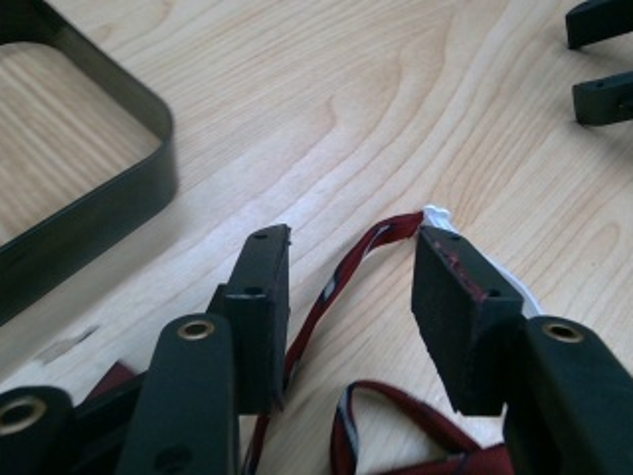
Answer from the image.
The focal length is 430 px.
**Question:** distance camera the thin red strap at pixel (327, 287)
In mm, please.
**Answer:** Approx. 136 mm

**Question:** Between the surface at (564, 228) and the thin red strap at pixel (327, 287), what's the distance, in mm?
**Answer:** Approx. 116 mm

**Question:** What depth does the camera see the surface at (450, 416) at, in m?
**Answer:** Approx. 0.139 m

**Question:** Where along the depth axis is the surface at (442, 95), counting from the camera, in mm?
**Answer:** Approx. 212 mm

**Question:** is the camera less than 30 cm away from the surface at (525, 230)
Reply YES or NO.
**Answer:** YES

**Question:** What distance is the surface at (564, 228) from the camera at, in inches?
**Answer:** Approx. 7.3 in

